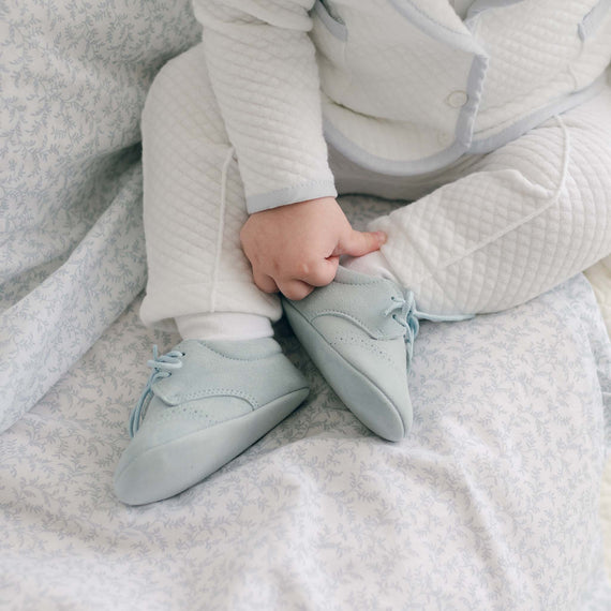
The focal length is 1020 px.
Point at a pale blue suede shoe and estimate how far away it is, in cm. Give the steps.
Pixel: (203, 413)
Opposite edges: (115, 486), (280, 351)
Size in the image = √((280 − 115)² + (486 − 351)²) = 213 px
Real size ≈ 10.2 cm
Distance = focal length × real size ÷ size in the image = 1020 × 10.2 ÷ 213 = 48.8 cm
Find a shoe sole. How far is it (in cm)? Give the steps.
Pixel: (198, 452)
Opposite edges: (117, 495), (308, 392)
Size in the image = √((308 − 117)² + (495 − 392)²) = 217 px
Real size ≈ 10.1 cm
Distance = focal length × real size ÷ size in the image = 1020 × 10.1 ÷ 217 = 47.5 cm
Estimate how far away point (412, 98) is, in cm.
54.0
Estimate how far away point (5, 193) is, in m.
0.533
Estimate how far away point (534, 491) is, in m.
0.484
